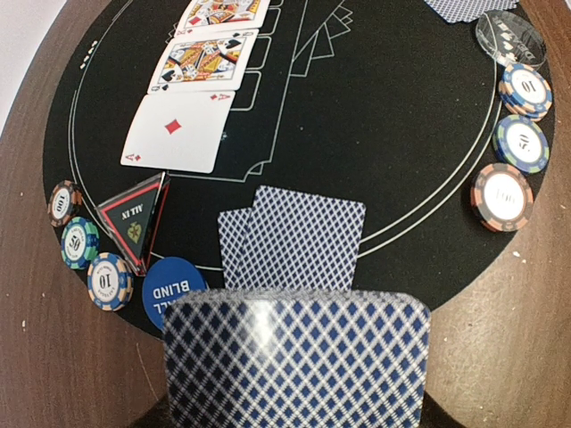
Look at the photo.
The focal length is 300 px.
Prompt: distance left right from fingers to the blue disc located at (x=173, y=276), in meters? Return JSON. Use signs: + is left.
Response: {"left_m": 0.076}

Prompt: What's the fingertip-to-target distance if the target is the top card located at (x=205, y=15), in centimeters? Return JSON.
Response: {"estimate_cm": 27.9}

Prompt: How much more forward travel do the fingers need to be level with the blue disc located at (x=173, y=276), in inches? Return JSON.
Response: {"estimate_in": 3.2}

